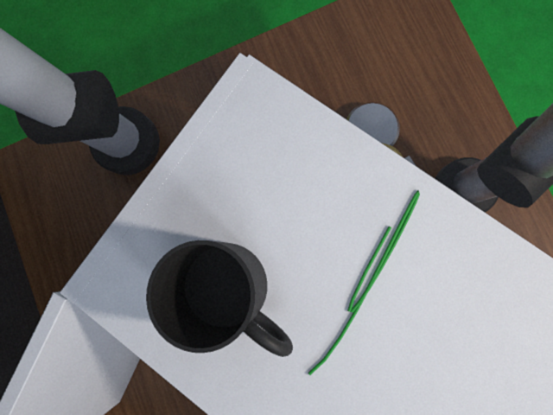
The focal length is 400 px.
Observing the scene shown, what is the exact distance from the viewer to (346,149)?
353mm

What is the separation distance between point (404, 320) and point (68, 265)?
22.69 inches

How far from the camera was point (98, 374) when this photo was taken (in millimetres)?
512

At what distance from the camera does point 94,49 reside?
149.4 centimetres

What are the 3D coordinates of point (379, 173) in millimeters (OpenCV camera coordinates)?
(89, -29, 348)

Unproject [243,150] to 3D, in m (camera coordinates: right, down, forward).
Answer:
(-0.030, -0.050, 0.360)

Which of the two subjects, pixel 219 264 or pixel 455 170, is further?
pixel 455 170

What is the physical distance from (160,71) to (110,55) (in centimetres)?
20.2

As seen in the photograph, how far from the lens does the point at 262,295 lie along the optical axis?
1.008 ft

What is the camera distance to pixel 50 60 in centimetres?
150.3

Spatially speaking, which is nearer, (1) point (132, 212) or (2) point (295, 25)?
(1) point (132, 212)

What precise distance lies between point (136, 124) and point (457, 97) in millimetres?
528

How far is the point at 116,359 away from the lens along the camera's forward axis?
0.55 m

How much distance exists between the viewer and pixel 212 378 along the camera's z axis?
1.118ft

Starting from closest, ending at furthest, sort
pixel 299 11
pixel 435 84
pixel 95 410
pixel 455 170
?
pixel 95 410
pixel 455 170
pixel 435 84
pixel 299 11

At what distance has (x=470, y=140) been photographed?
2.144ft

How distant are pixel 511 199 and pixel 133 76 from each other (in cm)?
136.4

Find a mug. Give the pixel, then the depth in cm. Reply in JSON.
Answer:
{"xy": [212, 298], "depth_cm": 34.4}
